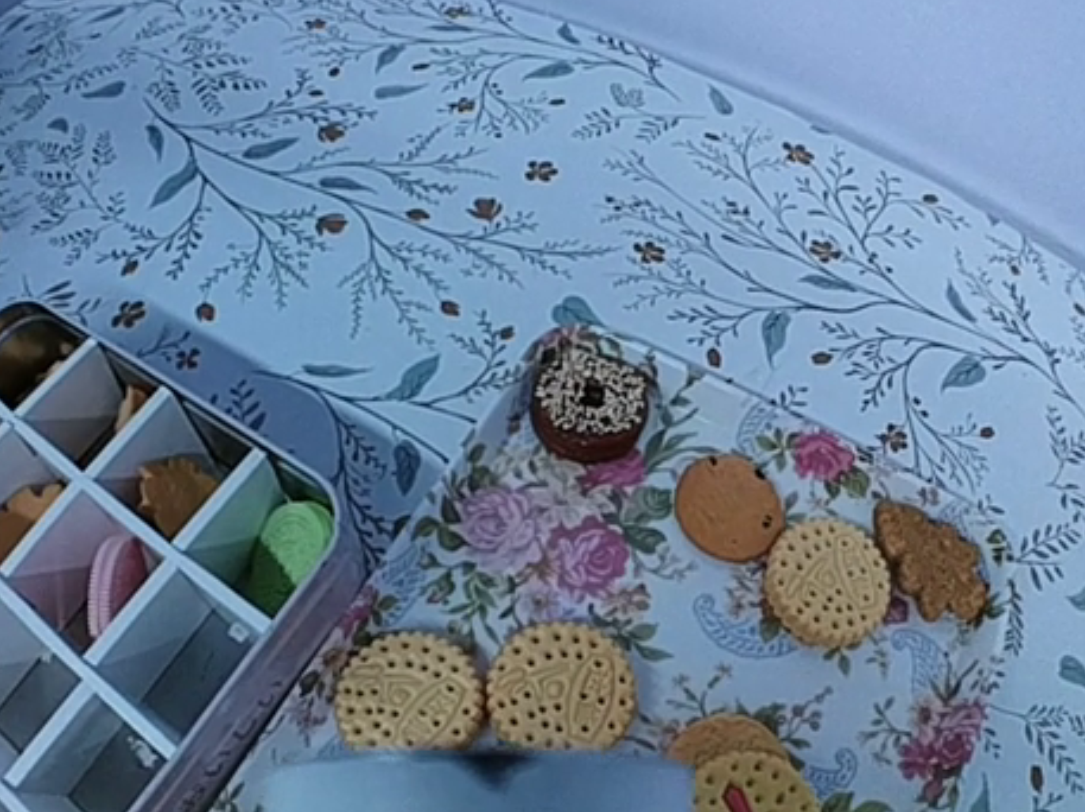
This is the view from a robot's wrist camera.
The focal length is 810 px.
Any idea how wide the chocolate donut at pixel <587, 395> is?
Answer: about 4.2 centimetres
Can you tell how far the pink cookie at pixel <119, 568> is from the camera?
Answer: about 24.0 centimetres
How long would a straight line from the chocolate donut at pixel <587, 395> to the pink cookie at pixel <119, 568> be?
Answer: about 17.6 centimetres
